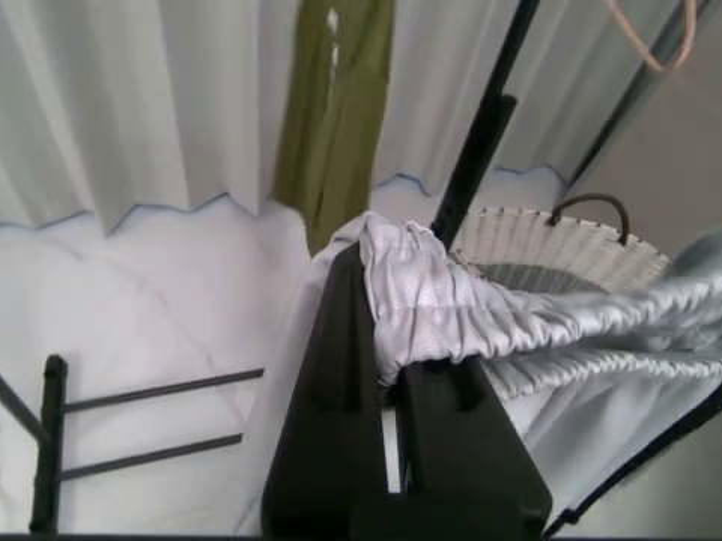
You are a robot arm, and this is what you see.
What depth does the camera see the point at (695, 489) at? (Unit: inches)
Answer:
The depth is 44.1 inches.
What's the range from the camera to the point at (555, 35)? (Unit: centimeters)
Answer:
Close to 134.4 centimeters.
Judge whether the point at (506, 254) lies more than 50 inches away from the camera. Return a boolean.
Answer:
False
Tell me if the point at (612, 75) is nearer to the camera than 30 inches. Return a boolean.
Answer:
False
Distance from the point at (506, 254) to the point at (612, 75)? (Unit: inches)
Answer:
About 34.0 inches.
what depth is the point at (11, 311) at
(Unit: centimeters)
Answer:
Roughly 108.2 centimeters.
